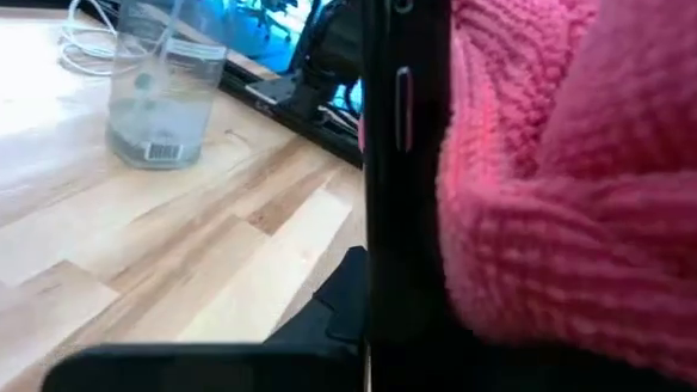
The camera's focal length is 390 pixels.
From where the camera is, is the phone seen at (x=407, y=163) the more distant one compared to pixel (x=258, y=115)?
no
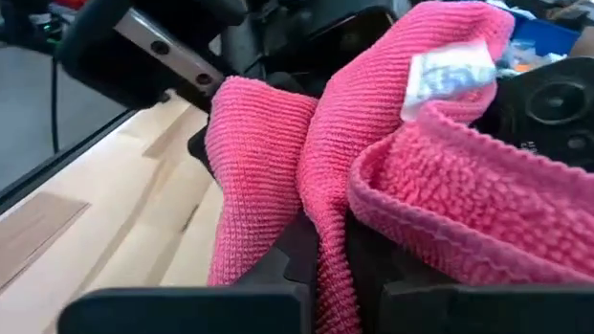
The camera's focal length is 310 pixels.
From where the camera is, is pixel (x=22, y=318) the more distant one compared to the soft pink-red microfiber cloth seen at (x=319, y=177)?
yes
